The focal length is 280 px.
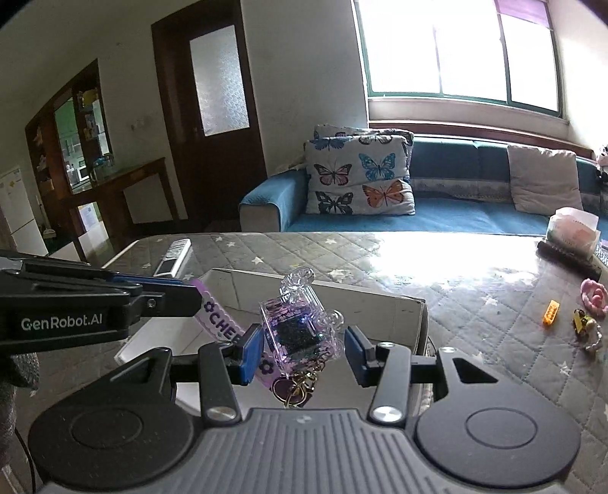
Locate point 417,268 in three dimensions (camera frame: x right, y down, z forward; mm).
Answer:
(187, 10, 441)

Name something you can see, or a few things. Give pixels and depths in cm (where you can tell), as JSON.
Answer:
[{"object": "strap", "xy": [216, 323], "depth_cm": 16.7}, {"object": "key ring", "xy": [293, 387]}, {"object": "clear glittery purple charm", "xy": [300, 326]}]

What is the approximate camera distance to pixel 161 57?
1.68 m

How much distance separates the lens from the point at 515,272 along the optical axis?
0.39 meters

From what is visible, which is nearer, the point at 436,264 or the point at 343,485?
the point at 343,485

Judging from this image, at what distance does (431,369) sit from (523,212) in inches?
72.83

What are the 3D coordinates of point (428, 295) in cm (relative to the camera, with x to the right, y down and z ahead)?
(18.0, 4.8, 38.0)

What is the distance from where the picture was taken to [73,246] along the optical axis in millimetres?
2962

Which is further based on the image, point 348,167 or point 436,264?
point 348,167

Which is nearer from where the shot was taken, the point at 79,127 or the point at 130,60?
the point at 130,60

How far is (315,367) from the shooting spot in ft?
0.45

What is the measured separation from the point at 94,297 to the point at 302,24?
2.12m

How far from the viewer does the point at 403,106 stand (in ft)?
6.66

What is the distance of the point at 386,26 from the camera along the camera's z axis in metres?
1.80

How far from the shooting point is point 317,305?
0.493 ft

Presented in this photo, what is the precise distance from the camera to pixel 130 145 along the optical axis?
2181 millimetres

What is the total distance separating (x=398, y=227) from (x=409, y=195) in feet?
0.88

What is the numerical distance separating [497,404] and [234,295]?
1.199ft
